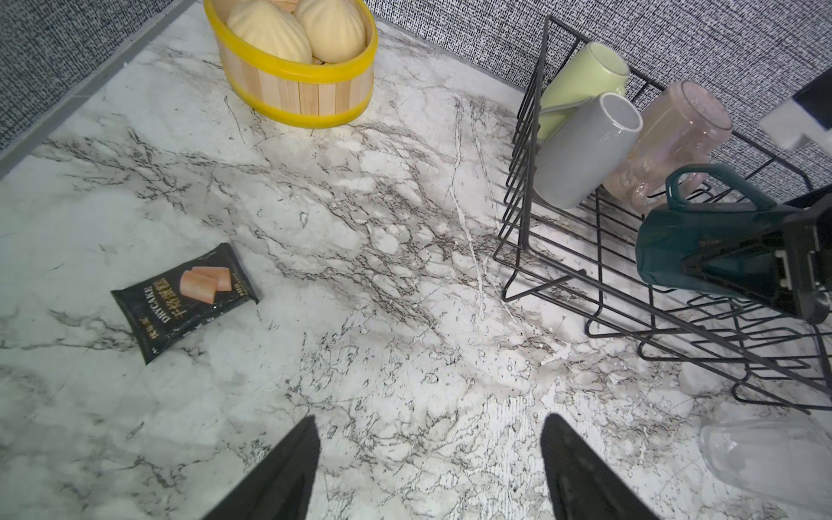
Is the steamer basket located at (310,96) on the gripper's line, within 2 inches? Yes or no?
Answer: No.
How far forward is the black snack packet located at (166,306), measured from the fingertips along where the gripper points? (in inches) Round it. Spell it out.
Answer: Four inches.
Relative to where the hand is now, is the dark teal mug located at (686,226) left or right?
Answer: Right.
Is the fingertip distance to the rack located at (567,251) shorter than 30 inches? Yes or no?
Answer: Yes.
